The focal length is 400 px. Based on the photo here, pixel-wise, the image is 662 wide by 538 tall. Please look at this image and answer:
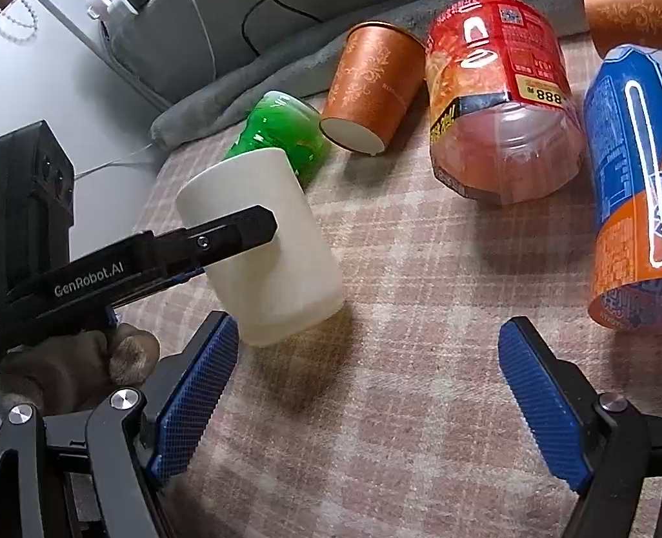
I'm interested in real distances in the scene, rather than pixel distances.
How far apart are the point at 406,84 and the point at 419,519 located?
0.855ft

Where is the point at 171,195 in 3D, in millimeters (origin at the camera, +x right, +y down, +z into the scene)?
(-204, -88, 471)

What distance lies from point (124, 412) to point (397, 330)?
0.156m

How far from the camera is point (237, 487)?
22.0 centimetres

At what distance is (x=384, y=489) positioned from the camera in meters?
0.169

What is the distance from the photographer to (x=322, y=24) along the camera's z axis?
0.333 metres

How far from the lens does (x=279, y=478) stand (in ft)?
0.677

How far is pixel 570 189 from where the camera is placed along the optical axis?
0.582 ft

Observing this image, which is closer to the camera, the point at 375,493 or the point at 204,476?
the point at 375,493

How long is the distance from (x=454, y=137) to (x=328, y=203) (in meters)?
0.143

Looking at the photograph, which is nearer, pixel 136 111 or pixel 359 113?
pixel 359 113

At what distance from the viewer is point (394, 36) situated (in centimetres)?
23.8

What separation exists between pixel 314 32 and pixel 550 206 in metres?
0.285

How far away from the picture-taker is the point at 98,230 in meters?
0.534

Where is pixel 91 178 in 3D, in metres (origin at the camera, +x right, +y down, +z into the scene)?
(-0.370, -0.124, 0.519)

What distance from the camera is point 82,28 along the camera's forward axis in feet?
1.474

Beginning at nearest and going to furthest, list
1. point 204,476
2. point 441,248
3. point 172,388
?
point 172,388 → point 441,248 → point 204,476

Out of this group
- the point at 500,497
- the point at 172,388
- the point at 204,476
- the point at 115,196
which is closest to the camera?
the point at 172,388

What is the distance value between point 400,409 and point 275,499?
0.094 m

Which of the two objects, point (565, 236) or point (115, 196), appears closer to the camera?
point (565, 236)

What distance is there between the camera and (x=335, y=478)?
7.36 inches

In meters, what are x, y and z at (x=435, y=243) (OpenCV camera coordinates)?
(0.058, -0.014, 0.218)

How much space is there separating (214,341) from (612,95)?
0.169 metres
